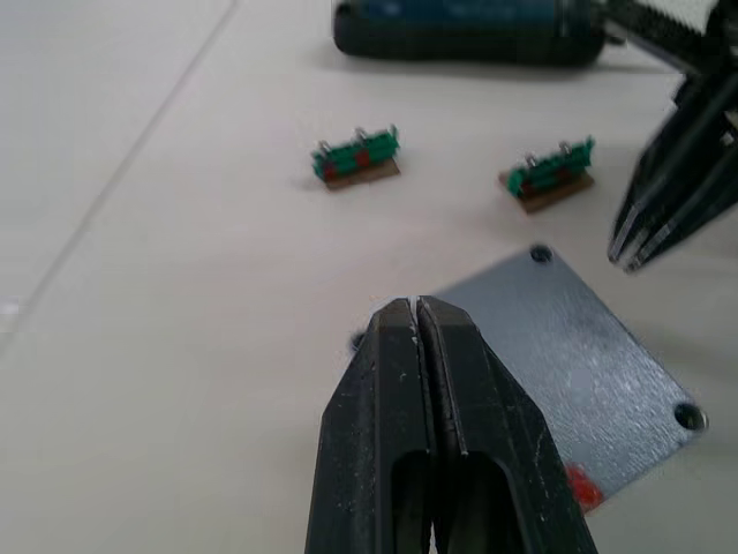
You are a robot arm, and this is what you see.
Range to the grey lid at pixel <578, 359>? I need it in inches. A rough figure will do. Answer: Depth: 6 in.
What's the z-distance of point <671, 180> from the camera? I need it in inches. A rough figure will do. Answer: The depth is 6 in.
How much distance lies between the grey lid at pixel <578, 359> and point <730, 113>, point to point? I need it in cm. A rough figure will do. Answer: About 9 cm.
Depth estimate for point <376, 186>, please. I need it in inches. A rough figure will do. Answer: Point <376, 186> sits about 9 in away.
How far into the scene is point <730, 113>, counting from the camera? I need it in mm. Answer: Maybe 138 mm.
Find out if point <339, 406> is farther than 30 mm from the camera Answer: yes
